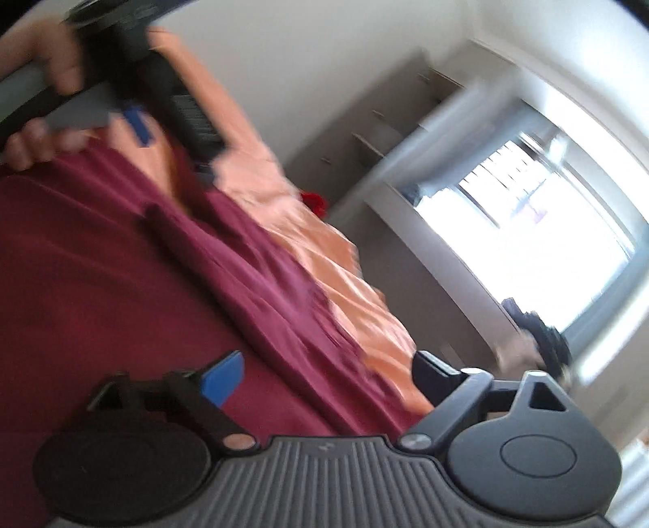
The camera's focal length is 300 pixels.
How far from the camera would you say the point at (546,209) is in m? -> The distance from the camera to the point at (546,209) comes out to 2.22 meters.
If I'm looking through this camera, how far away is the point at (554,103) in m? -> The distance between the lens and the point at (554,103) is 1.56 meters.
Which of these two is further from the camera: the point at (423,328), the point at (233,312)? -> Comparing how far the point at (423,328) and the point at (233,312) are from the camera, the farther is the point at (423,328).
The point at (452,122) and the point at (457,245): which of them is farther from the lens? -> In terms of distance to the camera, between the point at (452,122) and the point at (457,245) the larger belongs to the point at (457,245).
